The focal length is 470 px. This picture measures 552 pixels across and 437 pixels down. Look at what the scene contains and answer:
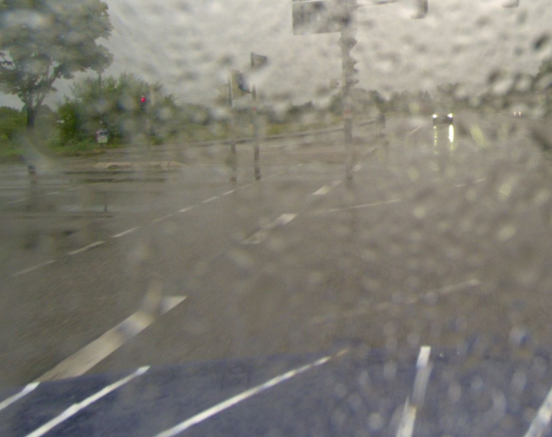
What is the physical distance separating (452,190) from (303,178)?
4.14m

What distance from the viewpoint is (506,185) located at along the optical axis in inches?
340

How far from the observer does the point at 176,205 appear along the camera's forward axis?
973 cm

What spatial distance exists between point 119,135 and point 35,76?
611 cm

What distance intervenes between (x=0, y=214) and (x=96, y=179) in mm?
4497

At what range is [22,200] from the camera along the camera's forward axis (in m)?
12.4

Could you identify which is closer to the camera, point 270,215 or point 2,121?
point 270,215

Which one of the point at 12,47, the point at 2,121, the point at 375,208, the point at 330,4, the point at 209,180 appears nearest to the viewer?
the point at 375,208

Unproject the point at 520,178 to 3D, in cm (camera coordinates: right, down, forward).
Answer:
(523, -69, 930)

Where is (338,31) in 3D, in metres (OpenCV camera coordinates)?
(2.17, -6.67, 16.47)

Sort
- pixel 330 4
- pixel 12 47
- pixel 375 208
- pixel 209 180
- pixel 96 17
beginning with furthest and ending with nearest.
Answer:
1. pixel 96 17
2. pixel 12 47
3. pixel 330 4
4. pixel 209 180
5. pixel 375 208

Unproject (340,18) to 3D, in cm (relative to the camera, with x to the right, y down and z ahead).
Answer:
(222, -712, 1640)

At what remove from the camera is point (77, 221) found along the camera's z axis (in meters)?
9.18

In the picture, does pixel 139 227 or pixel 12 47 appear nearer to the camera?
pixel 139 227

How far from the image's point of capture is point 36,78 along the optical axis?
3388 cm

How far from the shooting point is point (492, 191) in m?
8.17

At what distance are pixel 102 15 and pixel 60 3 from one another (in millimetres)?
2999

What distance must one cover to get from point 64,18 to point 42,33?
135cm

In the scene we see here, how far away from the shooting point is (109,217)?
930 centimetres

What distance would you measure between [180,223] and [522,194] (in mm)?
5725

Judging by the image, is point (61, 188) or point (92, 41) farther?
point (92, 41)

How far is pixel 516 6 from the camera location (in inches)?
545

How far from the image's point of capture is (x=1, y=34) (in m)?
28.3
